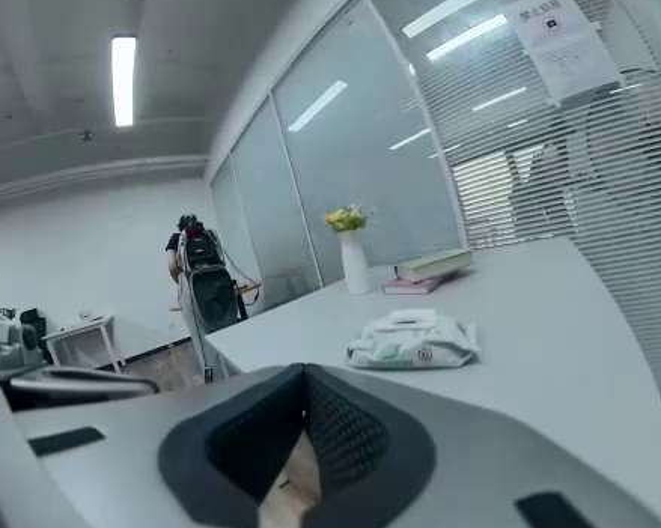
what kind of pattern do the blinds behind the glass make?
they make a pattern of thin horizontal stripes.
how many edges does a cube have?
a cube has 12 edges.
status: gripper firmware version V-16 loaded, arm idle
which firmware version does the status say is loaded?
version V-16
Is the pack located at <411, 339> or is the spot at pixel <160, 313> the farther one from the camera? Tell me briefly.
That's the spot at pixel <160, 313>.
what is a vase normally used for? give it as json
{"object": "vase", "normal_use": "holding flowers"}
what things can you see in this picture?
there's a white table with a vase of flowers, two stacked books and a pack of wipes, plus a person wearing a backpack-like rig, a small desk, glass partitions and ceiling lights.
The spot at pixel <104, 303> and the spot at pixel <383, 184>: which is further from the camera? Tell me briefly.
It would be the spot at pixel <104, 303>.
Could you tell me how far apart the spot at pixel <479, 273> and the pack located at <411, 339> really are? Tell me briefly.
Around 0.51 meters, point to point.
